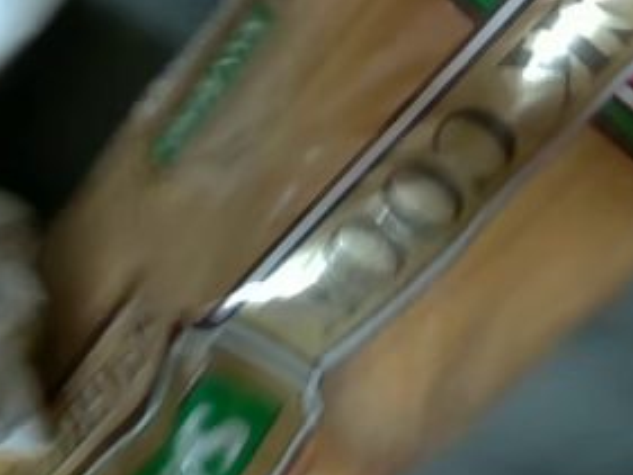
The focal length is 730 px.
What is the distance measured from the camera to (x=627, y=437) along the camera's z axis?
153 millimetres

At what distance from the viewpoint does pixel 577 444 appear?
156 mm

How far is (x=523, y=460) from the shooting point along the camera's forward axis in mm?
160

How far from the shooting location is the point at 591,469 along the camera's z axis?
0.517 ft

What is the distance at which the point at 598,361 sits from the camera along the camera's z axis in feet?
0.48

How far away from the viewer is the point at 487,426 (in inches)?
6.22

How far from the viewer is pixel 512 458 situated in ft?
0.53
